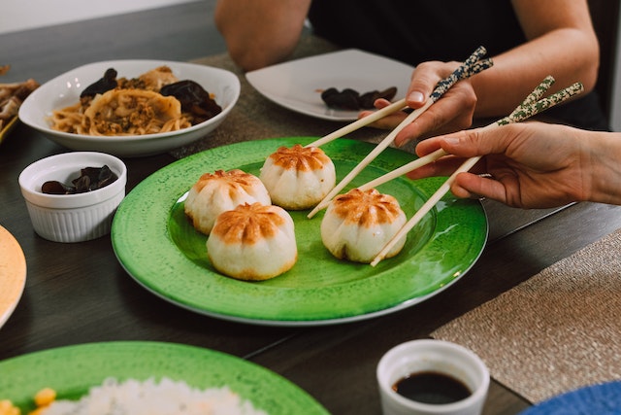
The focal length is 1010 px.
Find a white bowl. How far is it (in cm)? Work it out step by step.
Pixel: (126, 68)
Edges: (19, 113), (239, 95)
Apparent span = √((239 - 19)² + (113 - 95)²) = 221 px
Physical span ≈ 21.4 cm
Depth = focal length · physical span / apparent span = 1010 · 21.4 / 221 = 97.8 cm
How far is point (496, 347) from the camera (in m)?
0.68
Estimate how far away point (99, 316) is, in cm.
71.0
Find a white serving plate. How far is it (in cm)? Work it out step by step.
Pixel: (325, 76)
Edges: (255, 87), (412, 70)
Apparent span = √((412 - 255)² + (87 - 70)²) = 158 px
Physical span ≈ 17.1 cm
Depth = focal length · physical span / apparent span = 1010 · 17.1 / 158 = 109.3 cm
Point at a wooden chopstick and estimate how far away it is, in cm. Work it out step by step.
Pixel: (470, 163)
Edges: (371, 262), (580, 84)
Apparent span = √((580 - 371)² + (262 - 84)²) = 275 px
Physical span ≈ 21.6 cm
Depth = focal length · physical span / apparent span = 1010 · 21.6 / 275 = 79.3 cm
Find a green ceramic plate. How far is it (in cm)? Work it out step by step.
Pixel: (315, 268)
Edges: (112, 239), (481, 248)
Apparent span = √((481 - 112)² + (248 - 239)²) = 369 px
Physical span ≈ 26.9 cm
Depth = focal length · physical span / apparent span = 1010 · 26.9 / 369 = 73.6 cm
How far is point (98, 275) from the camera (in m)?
0.75
